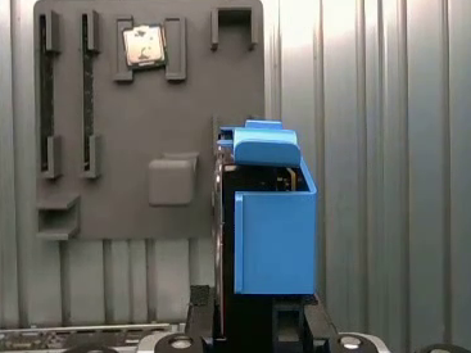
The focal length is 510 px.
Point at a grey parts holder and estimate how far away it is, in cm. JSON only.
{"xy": [123, 134], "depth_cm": 46.1}
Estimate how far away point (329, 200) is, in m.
0.47
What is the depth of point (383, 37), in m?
0.48
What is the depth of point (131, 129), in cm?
46.1
